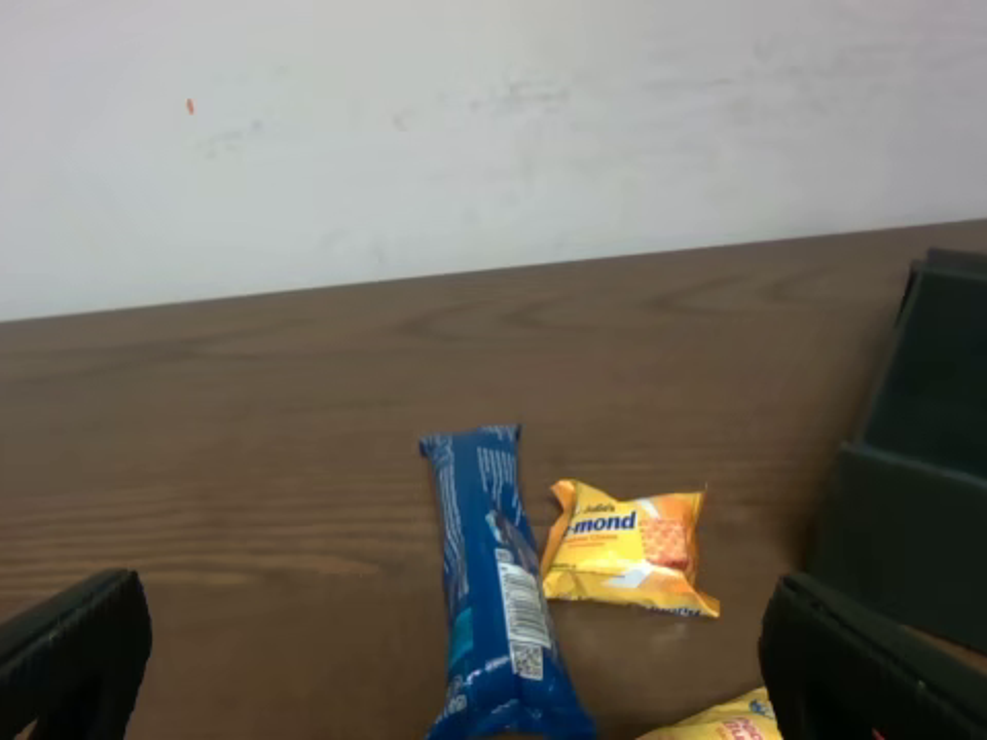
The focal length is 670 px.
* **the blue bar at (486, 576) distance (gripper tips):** 17.0 cm.
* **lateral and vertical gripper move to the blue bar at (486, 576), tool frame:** 1.5 cm right; 11.3 cm down.
